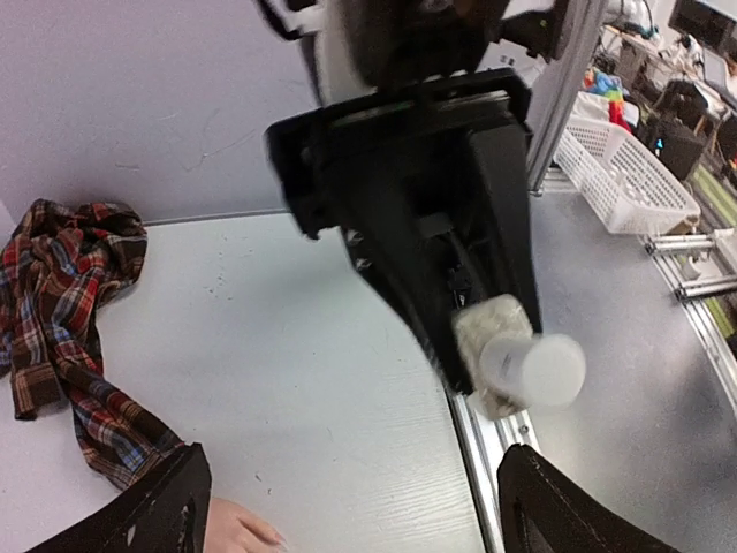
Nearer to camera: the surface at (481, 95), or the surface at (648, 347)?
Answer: surface at (481, 95)
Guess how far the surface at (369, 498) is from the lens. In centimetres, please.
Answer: 37.8
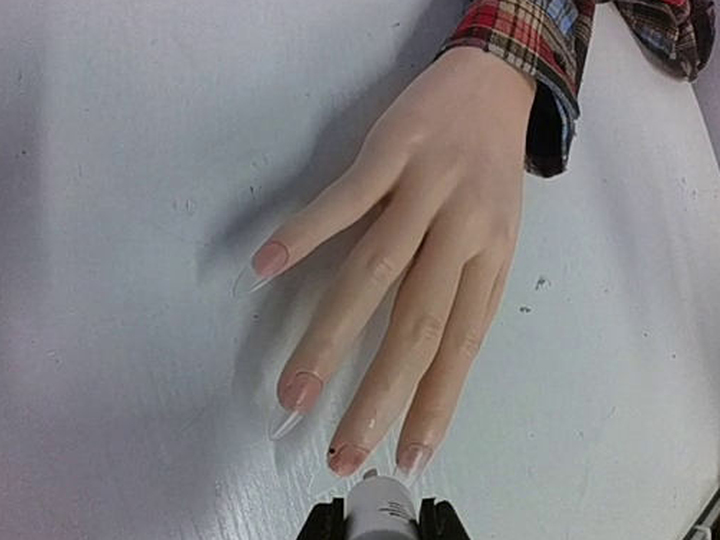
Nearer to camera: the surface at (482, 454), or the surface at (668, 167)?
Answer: surface at (482, 454)
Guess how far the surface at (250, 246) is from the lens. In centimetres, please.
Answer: 16.5
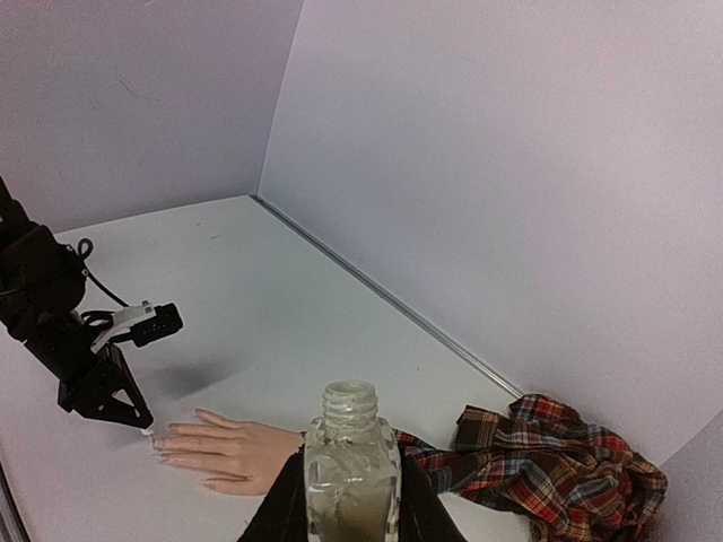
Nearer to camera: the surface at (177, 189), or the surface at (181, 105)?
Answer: surface at (181, 105)
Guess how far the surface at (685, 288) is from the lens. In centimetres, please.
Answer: 44.6
